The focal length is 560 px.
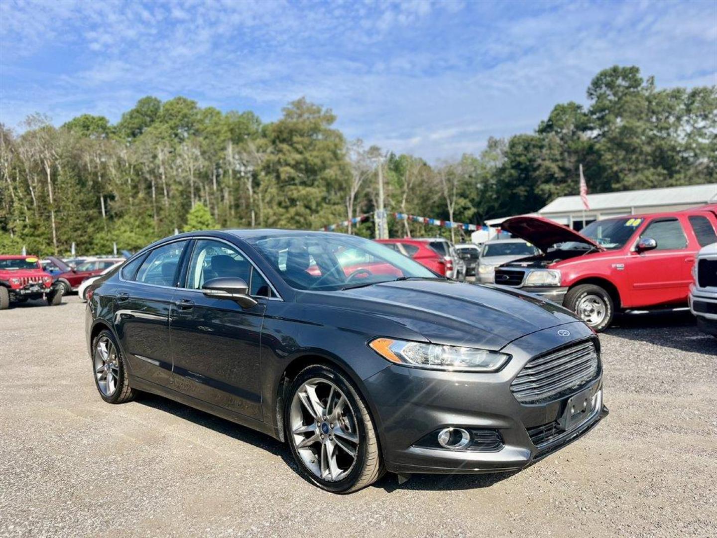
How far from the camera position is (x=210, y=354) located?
157 inches

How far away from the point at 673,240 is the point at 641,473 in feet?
20.1

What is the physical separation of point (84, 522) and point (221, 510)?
74cm

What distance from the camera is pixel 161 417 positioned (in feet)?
16.1

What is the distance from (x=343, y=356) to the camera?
311cm

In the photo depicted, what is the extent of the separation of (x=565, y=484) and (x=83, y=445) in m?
3.45

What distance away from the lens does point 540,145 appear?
63250 mm

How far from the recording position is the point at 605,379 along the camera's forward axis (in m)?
5.63

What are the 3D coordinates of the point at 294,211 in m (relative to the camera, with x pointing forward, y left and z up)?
(58.34, 6.76, 5.98)

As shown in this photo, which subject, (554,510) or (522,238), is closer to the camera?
(554,510)

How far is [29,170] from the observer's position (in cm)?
5712

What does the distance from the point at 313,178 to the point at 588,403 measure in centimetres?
5776

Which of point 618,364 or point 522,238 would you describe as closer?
point 618,364

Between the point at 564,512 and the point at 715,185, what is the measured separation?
4133cm

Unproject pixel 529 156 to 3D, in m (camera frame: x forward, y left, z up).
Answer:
(63.72, -19.52, 12.85)

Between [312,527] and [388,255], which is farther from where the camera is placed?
[388,255]

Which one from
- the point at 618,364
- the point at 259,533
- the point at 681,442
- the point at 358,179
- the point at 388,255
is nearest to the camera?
the point at 259,533

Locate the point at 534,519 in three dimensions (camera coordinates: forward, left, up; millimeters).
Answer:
(2922, -921, -1313)

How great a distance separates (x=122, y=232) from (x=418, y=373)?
60772mm

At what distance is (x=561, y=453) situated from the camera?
3.81m

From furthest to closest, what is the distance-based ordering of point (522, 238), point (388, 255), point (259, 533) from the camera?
point (522, 238), point (388, 255), point (259, 533)

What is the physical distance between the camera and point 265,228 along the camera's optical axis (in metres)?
4.96

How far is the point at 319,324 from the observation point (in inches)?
131
